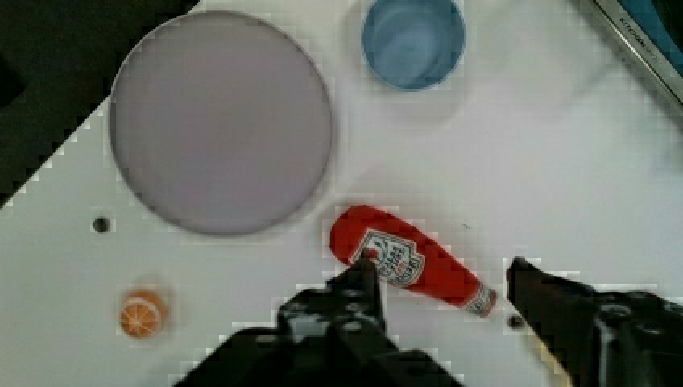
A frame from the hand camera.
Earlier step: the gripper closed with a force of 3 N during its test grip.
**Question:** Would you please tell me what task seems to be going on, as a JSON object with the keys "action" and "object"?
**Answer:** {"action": "reaching to grasp", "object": "red bottle"}

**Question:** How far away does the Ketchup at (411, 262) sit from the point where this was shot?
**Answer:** 51.7 cm

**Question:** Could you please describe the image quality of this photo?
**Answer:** The photo is fairly soft and low in resolution, with blocky compression artefacts visible around some edges.

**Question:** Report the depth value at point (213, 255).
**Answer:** 54.7 cm

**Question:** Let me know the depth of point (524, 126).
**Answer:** 55.1 cm

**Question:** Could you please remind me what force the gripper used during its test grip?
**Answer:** The gripper used a force of 3 N during its test grip.

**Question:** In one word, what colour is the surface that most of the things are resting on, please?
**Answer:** White

